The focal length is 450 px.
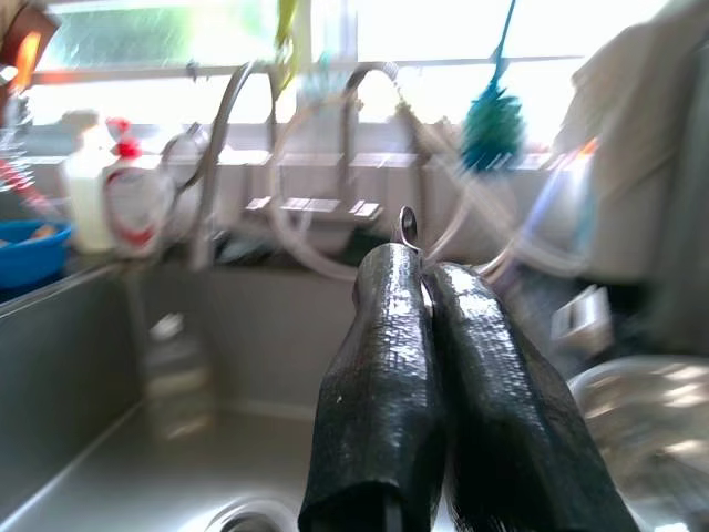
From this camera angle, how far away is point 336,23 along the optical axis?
0.611 m

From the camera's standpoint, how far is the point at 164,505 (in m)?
0.496

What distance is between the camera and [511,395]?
0.187 ft

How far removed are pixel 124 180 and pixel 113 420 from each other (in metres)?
0.327

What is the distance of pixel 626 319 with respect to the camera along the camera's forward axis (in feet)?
1.285

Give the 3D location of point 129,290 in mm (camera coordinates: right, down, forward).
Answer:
(-319, 46, 620)

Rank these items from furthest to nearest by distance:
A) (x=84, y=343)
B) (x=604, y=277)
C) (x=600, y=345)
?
(x=84, y=343)
(x=604, y=277)
(x=600, y=345)

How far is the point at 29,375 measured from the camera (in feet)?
1.572

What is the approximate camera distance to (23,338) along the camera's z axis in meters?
0.472

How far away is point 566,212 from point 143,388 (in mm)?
628

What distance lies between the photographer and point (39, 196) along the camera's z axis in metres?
0.652

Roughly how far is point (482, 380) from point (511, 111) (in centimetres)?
39.9

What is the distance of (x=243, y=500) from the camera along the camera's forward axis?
19.76 inches

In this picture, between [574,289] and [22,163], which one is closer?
[574,289]

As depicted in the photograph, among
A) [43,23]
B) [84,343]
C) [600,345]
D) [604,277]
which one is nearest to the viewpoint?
[600,345]

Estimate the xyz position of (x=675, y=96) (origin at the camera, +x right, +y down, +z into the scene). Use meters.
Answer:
(0.266, -0.135, 0.375)

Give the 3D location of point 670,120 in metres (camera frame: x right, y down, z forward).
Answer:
(0.266, -0.117, 0.380)

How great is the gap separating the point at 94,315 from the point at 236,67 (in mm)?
372

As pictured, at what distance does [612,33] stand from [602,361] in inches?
11.28

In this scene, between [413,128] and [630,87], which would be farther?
[413,128]

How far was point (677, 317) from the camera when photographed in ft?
1.121

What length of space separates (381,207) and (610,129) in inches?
10.24
